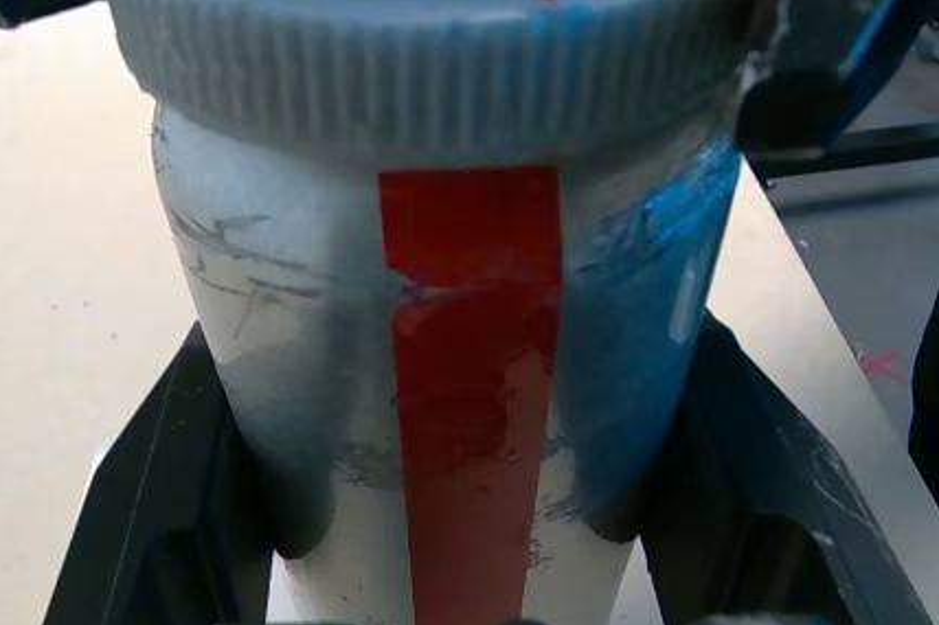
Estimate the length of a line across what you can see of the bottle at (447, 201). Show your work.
Real span ≈ 4.8 cm
Endpoints: (155, 156), (718, 243)
Span in the image = √((718 - 155)² + (243 - 156)²) = 570 px
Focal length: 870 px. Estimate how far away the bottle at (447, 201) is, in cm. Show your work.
Distance from the camera = focal length × real span / span in the image = 870 × 4.8 / 570 = 7.3 cm
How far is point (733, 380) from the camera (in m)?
0.092
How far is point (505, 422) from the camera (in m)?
0.075
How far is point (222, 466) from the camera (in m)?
0.087
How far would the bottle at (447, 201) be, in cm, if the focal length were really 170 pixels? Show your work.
Distance from the camera = focal length × real span / span in the image = 170 × 4.8 / 570 = 1.4 cm
